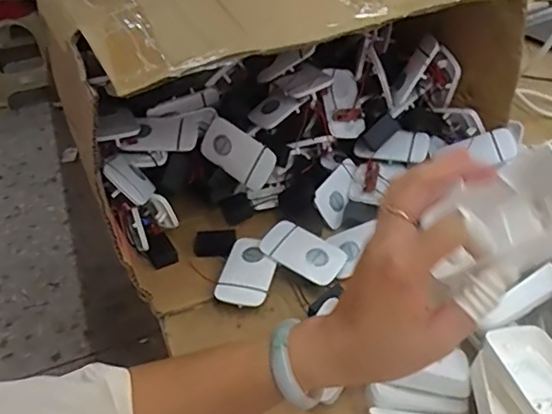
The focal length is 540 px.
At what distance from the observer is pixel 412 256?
30.5cm

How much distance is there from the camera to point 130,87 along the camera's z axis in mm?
449

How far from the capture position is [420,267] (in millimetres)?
305

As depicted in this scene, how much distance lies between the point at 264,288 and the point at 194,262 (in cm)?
10.6

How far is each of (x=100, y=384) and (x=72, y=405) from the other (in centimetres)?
2.6

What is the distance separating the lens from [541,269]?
0.506m

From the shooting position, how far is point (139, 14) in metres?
0.535

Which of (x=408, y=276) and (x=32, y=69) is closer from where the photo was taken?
(x=408, y=276)

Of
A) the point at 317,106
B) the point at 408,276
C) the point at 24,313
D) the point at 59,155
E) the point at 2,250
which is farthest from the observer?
the point at 59,155

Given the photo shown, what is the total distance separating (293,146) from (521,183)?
0.398 meters

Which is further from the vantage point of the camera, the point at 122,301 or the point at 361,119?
the point at 122,301

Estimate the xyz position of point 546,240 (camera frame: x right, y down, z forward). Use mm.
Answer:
(148, 18, 295)

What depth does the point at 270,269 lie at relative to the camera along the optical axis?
0.620 meters

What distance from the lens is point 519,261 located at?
301 millimetres

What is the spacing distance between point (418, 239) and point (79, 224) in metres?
1.716

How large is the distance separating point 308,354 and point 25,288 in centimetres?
156.4

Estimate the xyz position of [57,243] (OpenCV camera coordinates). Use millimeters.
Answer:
(-730, 122, 1800)

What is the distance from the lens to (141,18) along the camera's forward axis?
1.751 feet

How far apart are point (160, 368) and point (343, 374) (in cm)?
14.8

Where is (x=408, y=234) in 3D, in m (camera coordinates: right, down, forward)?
(0.076, 0.016, 0.310)

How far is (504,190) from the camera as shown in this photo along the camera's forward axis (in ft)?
1.120

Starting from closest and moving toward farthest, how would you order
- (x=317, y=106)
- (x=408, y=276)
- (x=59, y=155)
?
(x=408, y=276) < (x=317, y=106) < (x=59, y=155)

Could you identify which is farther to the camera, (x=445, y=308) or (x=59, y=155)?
(x=59, y=155)
